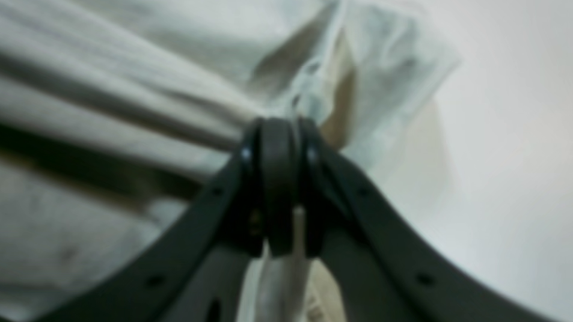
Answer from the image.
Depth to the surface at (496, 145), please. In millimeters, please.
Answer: 180 mm
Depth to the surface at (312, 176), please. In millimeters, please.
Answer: 94 mm
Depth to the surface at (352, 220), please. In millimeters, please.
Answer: 75 mm
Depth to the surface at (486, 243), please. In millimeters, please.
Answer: 177 mm
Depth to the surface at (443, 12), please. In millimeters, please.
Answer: 177 mm
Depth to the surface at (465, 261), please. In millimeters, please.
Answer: 175 mm
